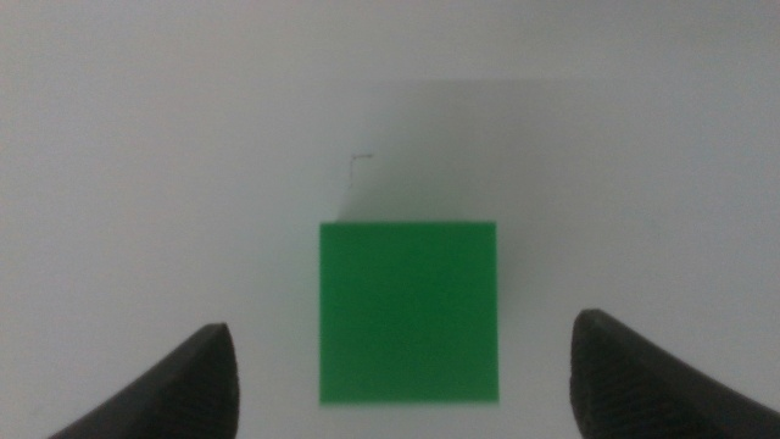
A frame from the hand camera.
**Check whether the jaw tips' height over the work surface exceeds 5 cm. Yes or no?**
Yes.

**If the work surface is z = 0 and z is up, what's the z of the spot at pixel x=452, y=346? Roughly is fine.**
5 cm.

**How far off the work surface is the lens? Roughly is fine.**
20 cm.

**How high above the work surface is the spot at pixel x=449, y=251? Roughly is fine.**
5 cm.

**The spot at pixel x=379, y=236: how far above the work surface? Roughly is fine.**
5 cm.

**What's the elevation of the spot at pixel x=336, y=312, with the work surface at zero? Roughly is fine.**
5 cm.

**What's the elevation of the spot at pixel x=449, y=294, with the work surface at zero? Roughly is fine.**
5 cm.

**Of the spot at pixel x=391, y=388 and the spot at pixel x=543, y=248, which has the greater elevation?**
The spot at pixel x=391, y=388.

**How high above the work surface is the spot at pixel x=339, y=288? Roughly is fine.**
5 cm.

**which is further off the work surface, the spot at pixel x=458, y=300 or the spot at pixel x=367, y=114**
The spot at pixel x=458, y=300.

